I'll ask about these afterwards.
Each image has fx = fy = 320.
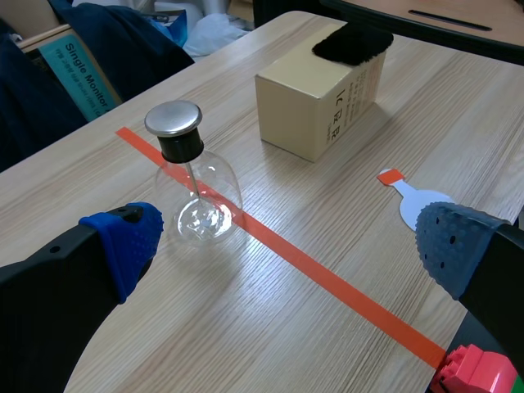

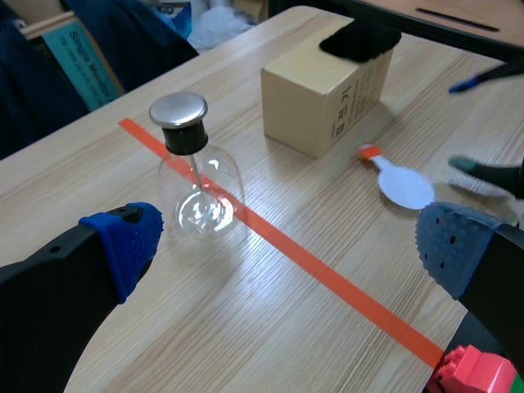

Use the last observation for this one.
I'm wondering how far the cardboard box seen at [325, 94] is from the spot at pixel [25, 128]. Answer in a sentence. The straight-line distance between the spot at pixel [25, 128] and the cardboard box seen at [325, 94] is 491 mm.
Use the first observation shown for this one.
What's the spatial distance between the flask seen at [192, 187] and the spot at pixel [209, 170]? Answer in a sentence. The distance separating the flask seen at [192, 187] and the spot at pixel [209, 170] is roughly 25 mm.
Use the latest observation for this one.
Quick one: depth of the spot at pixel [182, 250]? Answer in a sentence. The image puts the spot at pixel [182, 250] at a depth of 363 mm.
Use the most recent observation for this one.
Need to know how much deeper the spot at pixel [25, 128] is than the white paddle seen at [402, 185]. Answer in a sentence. Subtracting the depth of the white paddle seen at [402, 185] from that of the spot at pixel [25, 128] gives 124 mm.
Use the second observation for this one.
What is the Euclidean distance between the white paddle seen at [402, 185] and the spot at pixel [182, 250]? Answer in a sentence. Between the white paddle seen at [402, 185] and the spot at pixel [182, 250], the distance is 279 mm.
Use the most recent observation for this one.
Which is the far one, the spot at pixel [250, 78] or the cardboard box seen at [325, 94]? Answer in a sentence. Of the spot at pixel [250, 78] and the cardboard box seen at [325, 94], the one with the larger depth is the spot at pixel [250, 78].
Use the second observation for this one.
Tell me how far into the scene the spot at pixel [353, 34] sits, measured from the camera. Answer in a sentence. The spot at pixel [353, 34] has a depth from the camera of 424 mm.
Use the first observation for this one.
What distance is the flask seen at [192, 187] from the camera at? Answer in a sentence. From where the picture was taken, the flask seen at [192, 187] is about 322 mm away.
